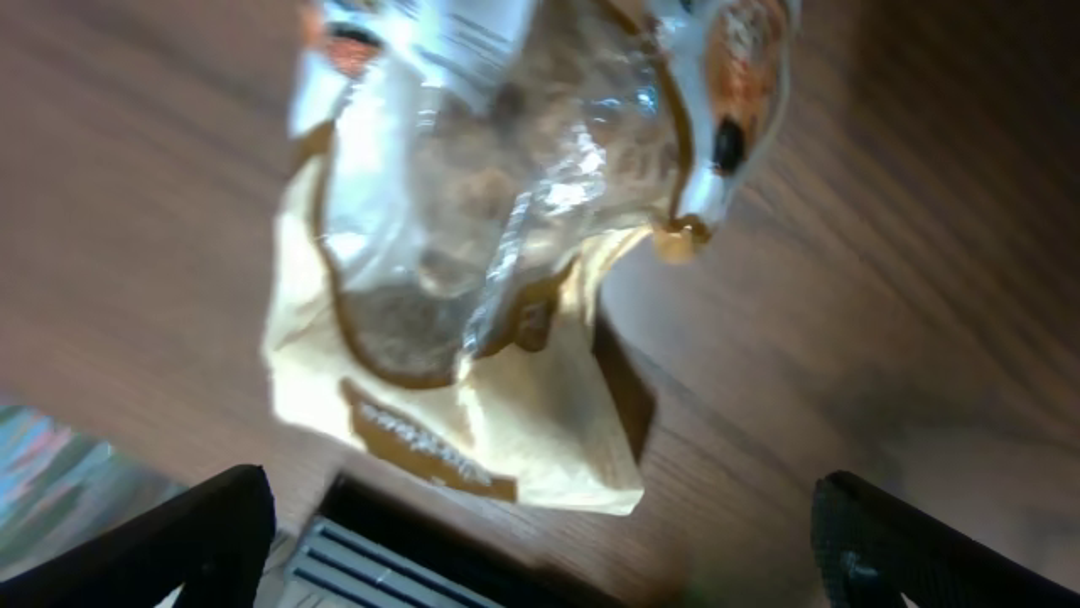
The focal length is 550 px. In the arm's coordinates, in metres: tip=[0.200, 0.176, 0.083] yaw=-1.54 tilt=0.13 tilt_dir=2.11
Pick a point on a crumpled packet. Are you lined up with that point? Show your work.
Crumpled packet: pixel (490, 304)
Going straight down, the gripper lands at: (571, 288)
Gap right in the picture: about -0.020 m
Gap up in the picture: about 0.006 m, ignoring height (the point only appears below the landing spot because of the viewpoint)
Picture right, in the arm's axes = (cos(yaw), sin(yaw)) = (cos(-1.54), sin(-1.54)) = (0.031, -1.000)
Picture up, in the arm's axes = (-sin(yaw), cos(yaw)) = (1.000, 0.031)
Move = gap right * picture right + gap up * picture up = -0.020 * (0.031, -1.000) + 0.006 * (1.000, 0.031) = (0.005, 0.020) m
Target = tip + move = (0.200, 0.176) + (0.005, 0.020) = (0.205, 0.196) m
Distance to move = sqrt(0.005^2 + 0.020^2) = 0.021 m
Lined up (within 0.02 m)? 0.021 >= 0.02, so no
